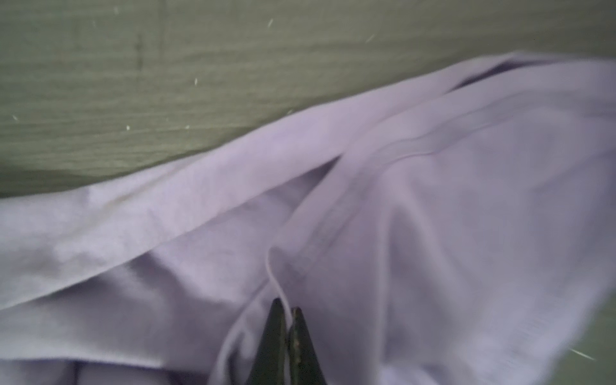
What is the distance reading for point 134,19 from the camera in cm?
12.0

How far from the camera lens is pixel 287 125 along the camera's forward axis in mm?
105

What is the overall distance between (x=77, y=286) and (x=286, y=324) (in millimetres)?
97

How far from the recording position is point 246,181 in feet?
0.342

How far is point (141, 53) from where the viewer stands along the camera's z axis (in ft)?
0.391

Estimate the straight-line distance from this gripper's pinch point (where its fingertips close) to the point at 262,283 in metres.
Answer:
0.022

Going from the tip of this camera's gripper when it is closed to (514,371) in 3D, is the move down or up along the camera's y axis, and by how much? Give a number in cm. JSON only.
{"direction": "down", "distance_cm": 2.8}

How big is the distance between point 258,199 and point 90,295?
85 mm

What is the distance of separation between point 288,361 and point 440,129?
107mm

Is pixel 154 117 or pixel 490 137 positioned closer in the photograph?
pixel 490 137

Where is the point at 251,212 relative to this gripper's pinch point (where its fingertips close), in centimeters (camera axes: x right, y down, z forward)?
(-2.1, -4.2, 1.5)

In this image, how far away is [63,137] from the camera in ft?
0.392

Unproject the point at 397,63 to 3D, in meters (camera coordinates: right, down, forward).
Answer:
(0.054, -0.064, 0.113)

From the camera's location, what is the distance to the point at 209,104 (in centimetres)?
11.7

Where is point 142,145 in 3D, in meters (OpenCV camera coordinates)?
(-0.083, -0.025, 0.117)

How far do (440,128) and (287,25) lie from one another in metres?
0.092

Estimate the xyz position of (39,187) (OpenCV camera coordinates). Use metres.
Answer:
(-0.142, -0.004, 0.119)

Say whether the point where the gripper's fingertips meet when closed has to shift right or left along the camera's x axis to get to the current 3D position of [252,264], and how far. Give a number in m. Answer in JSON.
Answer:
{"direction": "left", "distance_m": 0.021}

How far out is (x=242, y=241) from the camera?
10.9 cm

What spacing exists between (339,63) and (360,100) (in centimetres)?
2.5

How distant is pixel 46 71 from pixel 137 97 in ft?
0.184

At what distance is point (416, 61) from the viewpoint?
0.368 feet

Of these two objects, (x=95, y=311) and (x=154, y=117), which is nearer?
(x=95, y=311)

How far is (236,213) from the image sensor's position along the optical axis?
0.110 metres

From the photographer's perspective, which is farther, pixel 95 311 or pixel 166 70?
pixel 166 70
